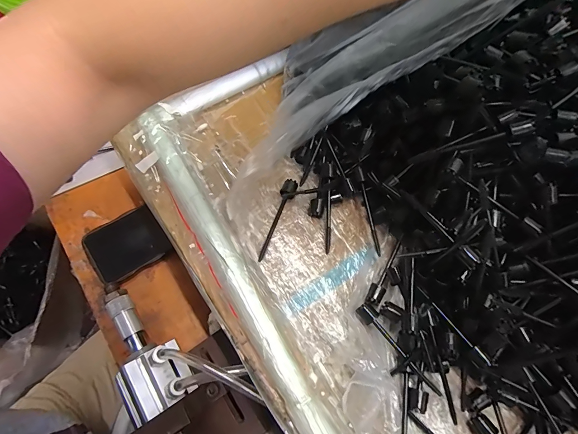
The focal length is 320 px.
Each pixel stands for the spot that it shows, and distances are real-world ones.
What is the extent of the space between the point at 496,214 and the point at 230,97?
0.287 m

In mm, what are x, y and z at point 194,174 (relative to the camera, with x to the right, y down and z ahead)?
(-92, -41, 314)

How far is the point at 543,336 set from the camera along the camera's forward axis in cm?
24.9

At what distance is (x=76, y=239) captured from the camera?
41.9 cm

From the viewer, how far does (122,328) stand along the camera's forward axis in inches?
12.63

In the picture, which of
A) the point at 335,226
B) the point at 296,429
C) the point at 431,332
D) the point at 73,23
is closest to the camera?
the point at 73,23

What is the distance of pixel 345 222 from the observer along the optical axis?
32.1cm

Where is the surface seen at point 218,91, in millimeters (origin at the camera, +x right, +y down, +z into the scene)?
(-77, -138, 355)

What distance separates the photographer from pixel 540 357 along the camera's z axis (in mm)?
246

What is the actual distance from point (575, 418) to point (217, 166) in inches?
14.43

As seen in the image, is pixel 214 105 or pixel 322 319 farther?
pixel 214 105

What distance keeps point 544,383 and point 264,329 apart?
0.723 ft

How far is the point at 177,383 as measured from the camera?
276 mm

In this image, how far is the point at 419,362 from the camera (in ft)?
0.881

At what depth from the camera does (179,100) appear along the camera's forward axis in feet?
1.124

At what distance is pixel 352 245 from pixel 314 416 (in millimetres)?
147

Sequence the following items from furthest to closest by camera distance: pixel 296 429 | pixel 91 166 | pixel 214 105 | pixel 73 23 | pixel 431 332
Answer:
pixel 91 166 > pixel 214 105 > pixel 431 332 > pixel 296 429 > pixel 73 23

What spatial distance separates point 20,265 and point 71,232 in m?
0.618

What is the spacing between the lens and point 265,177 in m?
0.319

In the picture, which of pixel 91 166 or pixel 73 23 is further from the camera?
pixel 91 166

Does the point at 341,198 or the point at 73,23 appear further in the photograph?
the point at 341,198

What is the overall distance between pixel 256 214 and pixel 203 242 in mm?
55

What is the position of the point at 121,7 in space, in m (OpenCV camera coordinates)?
(-0.077, -0.096, 0.149)
